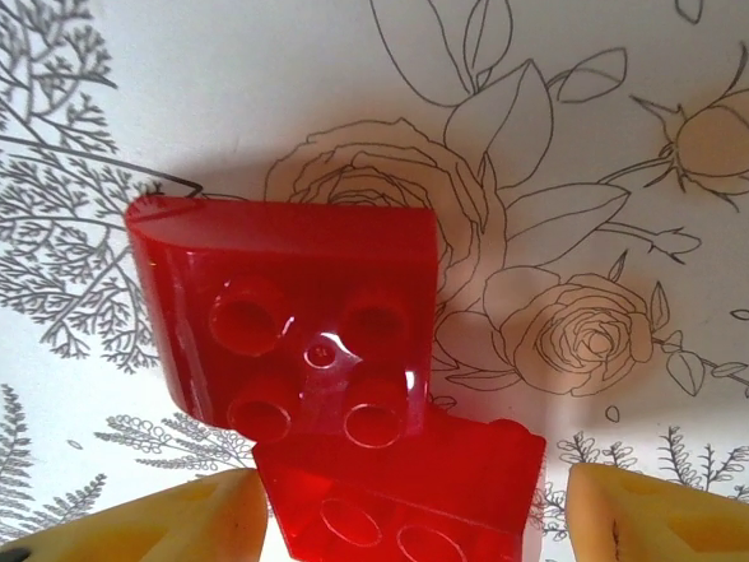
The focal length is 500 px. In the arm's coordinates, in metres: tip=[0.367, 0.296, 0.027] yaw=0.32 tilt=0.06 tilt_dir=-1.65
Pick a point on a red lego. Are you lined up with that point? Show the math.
Red lego: at (292, 311)
Spot straight below the gripper: (416, 488)
Offset right in the picture ≈ -0.016 m
Offset up in the picture ≈ 0.043 m
Picture right, in the arm's axes = (cos(yaw), sin(yaw)) = (cos(0.32), sin(0.32)) = (0.949, 0.315)
Picture up, in the arm's axes = (-sin(yaw), cos(yaw)) = (-0.315, 0.949)
Move = offset right × picture right + offset up × picture up = -0.016 × (0.949, 0.315) + 0.043 × (-0.315, 0.949) = (-0.029, 0.036) m
Target = tip + move = (0.367, 0.296) + (-0.029, 0.036) = (0.338, 0.332) m
Distance to move = √((-0.029)² + 0.036²) = 0.046 m
Lined up (within 0.02 m)? 0.046 ≥ 0.02, so no
